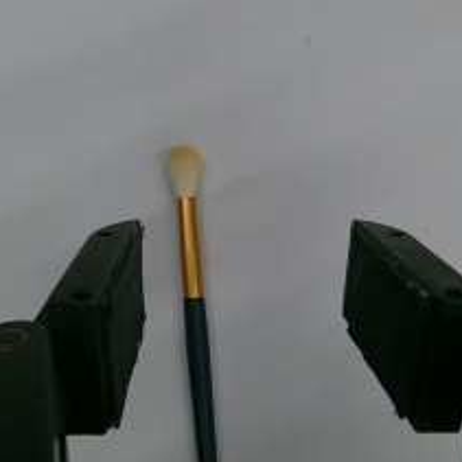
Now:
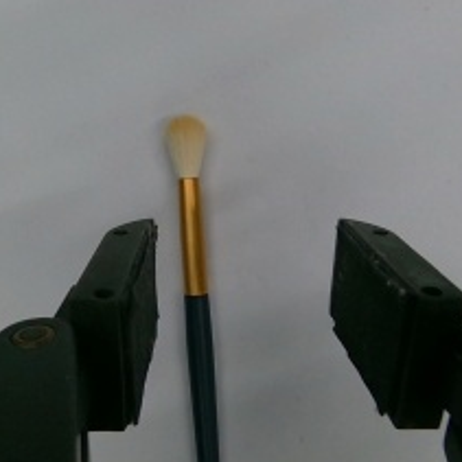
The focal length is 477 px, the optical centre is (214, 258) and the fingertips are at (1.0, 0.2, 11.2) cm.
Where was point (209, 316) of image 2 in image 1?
[205, 317]
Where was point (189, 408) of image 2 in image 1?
[187, 402]
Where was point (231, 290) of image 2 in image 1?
[226, 292]
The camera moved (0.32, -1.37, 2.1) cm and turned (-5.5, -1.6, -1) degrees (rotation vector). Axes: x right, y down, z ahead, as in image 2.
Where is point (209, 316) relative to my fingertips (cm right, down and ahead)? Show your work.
Same point in image 1: (205, 317)
Lens distortion: small
With the camera's turn undone = (205, 317) rotated by (5.5, 1.6, 1) degrees = (218, 271)
Parallax in y = 271 - 316 = -45 px
Pixels from centre = 271 - 258 = 13 px
Depth = (focal length * move down - pixels from centre * move ahead) / parallax = (477 * (-1.37) - 13 * 2.1) / (-45) = (-653.49 - 27.3) / (-45) = -680.79 / (-45) = 15.1 cm
Right of the camera = (x - centre x) * depth / focal length = (209 - 214) * 15.1 / 477 = -0.2 cm
Down from the camera = (y - centre y) * depth / focal length = (316 - 258) * 15.1 / 477 = 1.8 cm
Offset = (right, down, depth) - fingertips = (-0.2, 1.8, 15.1) - (1.0, 0.2, 11.2) = (-1.2, 1.6, 3.9) cm
Between the fingers? no
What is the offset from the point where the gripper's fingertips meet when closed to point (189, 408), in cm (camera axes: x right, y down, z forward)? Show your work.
Same point in image 1: (187, 402)
Lens distortion: small
With the camera's turn undone = (187, 402) rotated by (5.5, 1.6, 1) degrees = (199, 353)
Parallax in y = 353 - 408 = -55 px
Pixels from centre = 353 - 258 = 95 px
Depth = (focal length * move down - pixels from centre * move ahead) / parallax = (477 * (-1.37) - 95 * 2.1) / (-55) = (-653.49 - 199.5) / (-55) = -852.99 / (-55) = 15.5 cm
Right of the camera = (x - centre x) * depth / focal length = (189 - 214) * 15.5 / 477 = -0.8 cm
Down from the camera = (y - centre y) * depth / focal length = (408 - 258) * 15.5 / 477 = 4.9 cm
Offset = (right, down, depth) - fingertips = (-0.8, 4.9, 15.5) - (1.0, 0.2, 11.2) = (-1.8, 4.7, 4.3) cm
Between the fingers? no
